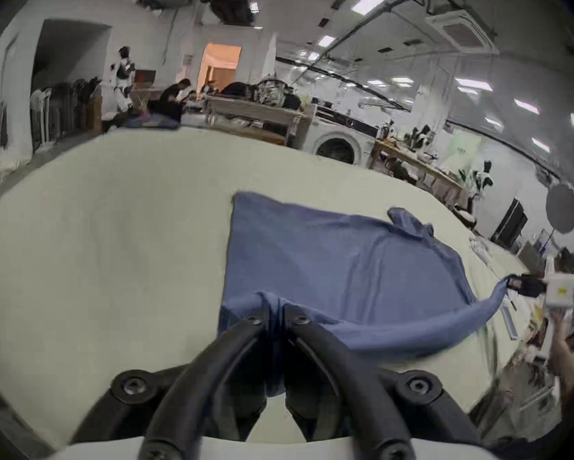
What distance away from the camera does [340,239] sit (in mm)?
412

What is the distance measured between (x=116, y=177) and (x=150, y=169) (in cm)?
10.6

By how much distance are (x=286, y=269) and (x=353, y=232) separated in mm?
210

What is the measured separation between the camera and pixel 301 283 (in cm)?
30.0

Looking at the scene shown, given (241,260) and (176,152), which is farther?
(176,152)

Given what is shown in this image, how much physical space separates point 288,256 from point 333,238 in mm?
125

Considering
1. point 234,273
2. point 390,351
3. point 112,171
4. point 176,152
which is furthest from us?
point 176,152

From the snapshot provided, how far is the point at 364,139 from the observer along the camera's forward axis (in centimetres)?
143.7

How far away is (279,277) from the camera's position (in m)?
0.30

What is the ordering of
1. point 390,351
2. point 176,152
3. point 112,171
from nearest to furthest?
1. point 390,351
2. point 112,171
3. point 176,152

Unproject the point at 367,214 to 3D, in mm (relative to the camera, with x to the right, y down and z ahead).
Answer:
(242, -45, 553)

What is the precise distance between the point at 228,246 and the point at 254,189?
0.741ft

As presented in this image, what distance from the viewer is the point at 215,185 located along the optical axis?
0.46m

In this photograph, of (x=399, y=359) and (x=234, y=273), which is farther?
(x=234, y=273)

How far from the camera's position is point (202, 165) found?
0.54 metres

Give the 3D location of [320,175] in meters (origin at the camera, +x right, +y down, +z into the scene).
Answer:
(0.127, -0.202, 0.706)

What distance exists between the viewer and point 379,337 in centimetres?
18.7

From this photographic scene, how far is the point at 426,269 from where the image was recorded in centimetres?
39.5

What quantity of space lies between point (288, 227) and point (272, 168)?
1.106ft

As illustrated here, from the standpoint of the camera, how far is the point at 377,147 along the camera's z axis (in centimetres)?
155.4

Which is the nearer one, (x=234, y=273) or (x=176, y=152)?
(x=234, y=273)

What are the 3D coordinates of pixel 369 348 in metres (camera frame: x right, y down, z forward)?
(0.092, 0.131, 0.178)

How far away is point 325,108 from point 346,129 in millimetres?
238
